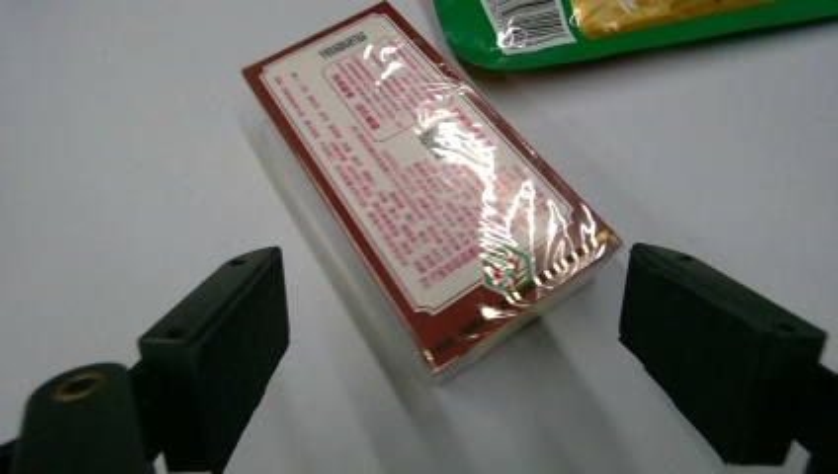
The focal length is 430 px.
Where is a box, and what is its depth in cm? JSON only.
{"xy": [435, 188], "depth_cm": 12.2}
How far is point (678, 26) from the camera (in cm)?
16.4
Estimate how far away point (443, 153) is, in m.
0.127
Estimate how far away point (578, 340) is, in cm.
12.6
